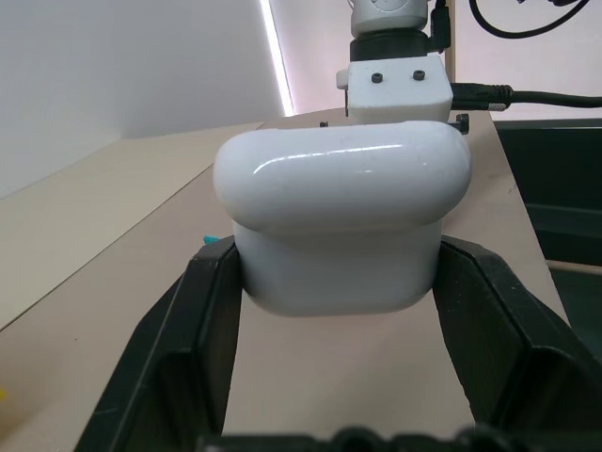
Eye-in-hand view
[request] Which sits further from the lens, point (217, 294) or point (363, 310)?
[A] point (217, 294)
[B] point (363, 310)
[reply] B
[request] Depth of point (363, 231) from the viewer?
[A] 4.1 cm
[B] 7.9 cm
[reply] B
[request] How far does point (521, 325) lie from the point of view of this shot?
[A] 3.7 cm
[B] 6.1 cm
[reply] B
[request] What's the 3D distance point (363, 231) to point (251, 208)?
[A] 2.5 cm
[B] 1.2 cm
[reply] A
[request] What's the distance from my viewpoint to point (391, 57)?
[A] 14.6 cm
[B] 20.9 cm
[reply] B
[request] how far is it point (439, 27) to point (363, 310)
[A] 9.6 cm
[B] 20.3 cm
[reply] B
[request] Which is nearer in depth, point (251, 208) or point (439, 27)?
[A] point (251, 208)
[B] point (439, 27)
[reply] A
